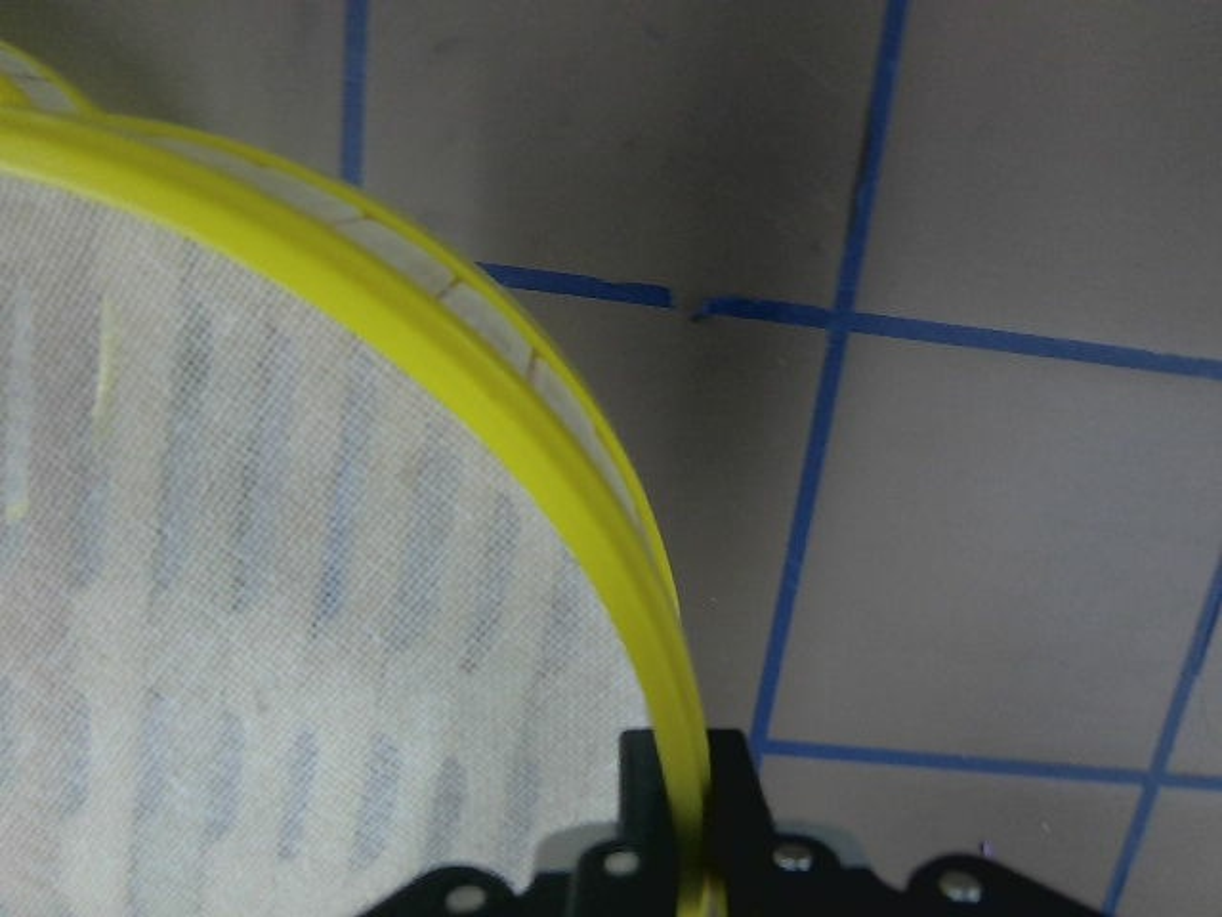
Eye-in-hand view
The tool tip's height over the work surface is 29.0 cm.
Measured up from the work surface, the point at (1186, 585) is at 0.0 cm.
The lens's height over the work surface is 42.6 cm.
